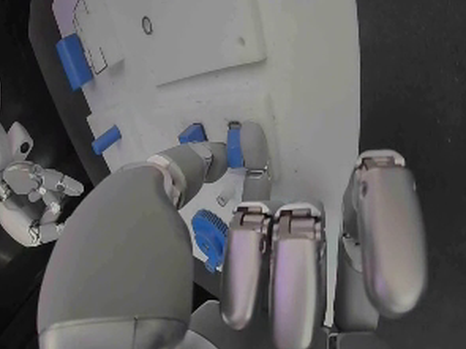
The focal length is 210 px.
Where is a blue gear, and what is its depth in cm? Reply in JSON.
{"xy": [210, 234], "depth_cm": 21.8}
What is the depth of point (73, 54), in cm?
22.7
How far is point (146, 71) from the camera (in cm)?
17.9
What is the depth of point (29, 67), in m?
0.690
